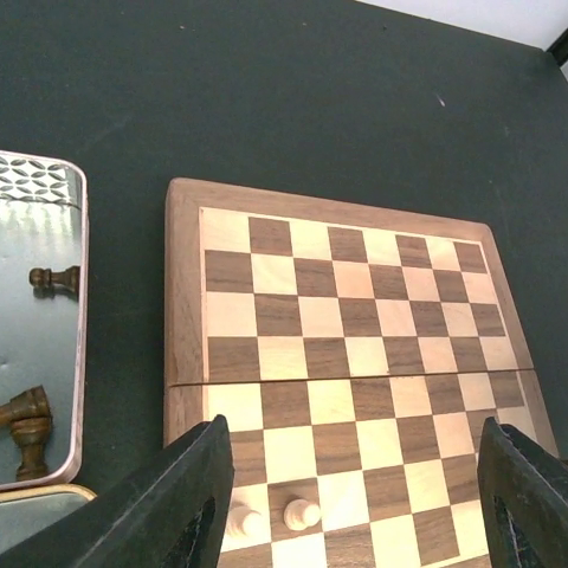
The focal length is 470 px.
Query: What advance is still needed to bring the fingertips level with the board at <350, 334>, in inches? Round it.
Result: 8 inches
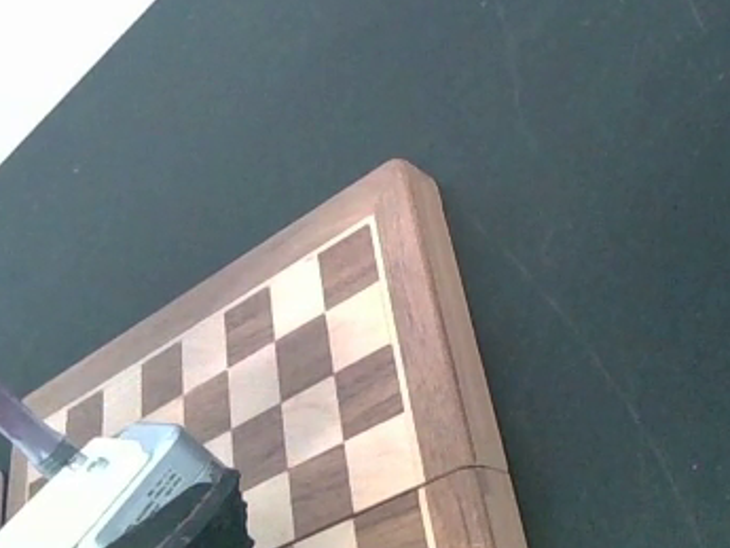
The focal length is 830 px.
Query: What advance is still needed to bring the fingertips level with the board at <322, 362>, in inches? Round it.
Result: 8 inches
